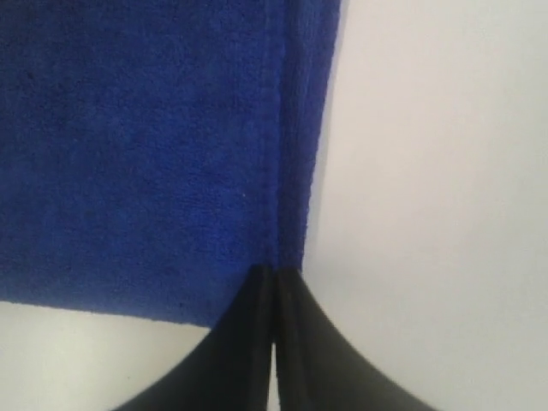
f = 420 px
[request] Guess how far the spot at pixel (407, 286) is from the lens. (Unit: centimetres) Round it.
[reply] 13
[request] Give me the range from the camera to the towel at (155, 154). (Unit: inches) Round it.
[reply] 5
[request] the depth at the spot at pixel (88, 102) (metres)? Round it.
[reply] 0.14
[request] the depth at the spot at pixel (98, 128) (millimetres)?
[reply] 137
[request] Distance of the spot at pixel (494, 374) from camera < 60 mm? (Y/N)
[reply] N
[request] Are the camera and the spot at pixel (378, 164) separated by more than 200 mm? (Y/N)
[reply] N
